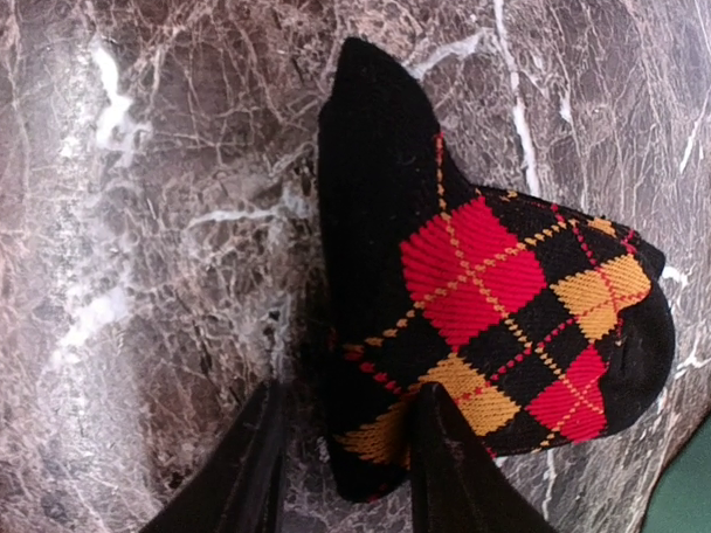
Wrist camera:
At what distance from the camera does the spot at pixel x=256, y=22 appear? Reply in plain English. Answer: Looks like 82 mm.
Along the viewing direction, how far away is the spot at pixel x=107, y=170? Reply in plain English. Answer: About 74 mm from the camera.
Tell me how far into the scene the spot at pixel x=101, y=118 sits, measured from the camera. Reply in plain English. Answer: It's roughly 72 mm from the lens.
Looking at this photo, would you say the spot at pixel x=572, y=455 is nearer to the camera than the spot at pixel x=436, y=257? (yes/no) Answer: No.
